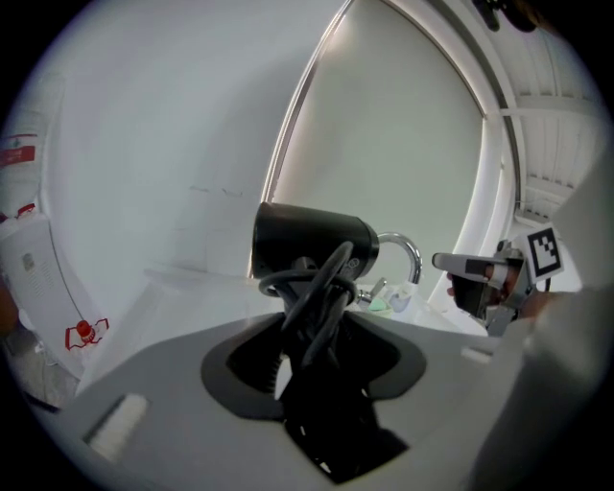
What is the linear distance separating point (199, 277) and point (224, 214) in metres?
0.166

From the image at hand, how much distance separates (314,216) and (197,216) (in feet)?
0.949

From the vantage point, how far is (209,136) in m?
0.215

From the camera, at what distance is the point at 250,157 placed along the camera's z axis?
0.832 feet

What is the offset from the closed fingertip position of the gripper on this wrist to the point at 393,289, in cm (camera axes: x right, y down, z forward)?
(30.9, 11.1, 36.9)

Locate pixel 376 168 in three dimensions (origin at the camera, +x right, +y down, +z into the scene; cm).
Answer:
(25.7, -29.0, 47.9)

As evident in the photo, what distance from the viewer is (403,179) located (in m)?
0.528

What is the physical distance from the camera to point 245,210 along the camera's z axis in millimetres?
287

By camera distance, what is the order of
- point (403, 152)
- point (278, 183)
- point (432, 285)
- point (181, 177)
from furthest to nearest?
point (432, 285) > point (403, 152) > point (278, 183) > point (181, 177)

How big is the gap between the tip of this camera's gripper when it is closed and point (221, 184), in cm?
29.4

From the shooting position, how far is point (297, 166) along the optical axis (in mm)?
408

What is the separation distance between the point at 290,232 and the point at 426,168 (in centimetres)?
82.6

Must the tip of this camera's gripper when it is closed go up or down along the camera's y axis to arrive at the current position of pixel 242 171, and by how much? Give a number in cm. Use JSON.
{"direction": "up", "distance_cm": 20.2}

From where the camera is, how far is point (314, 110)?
356 mm

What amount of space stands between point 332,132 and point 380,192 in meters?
0.285

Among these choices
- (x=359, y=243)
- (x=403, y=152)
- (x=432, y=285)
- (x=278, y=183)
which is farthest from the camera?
(x=432, y=285)

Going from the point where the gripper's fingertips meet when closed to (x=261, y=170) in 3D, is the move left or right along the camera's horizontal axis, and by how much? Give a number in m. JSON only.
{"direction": "left", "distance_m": 0.103}

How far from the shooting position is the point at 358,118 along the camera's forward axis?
394 millimetres

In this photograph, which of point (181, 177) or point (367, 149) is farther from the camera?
point (367, 149)

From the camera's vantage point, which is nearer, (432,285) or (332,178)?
(332,178)

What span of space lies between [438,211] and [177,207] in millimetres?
1143

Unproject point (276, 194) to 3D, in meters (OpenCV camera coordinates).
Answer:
(-0.095, -0.154, 0.420)

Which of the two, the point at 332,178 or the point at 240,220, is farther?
the point at 332,178

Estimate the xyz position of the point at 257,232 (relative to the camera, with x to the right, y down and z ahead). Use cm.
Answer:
(-3.5, -0.9, 9.7)

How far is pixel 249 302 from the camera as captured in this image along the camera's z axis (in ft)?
0.971

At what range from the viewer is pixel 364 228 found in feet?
0.388

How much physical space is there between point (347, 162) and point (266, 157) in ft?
0.996
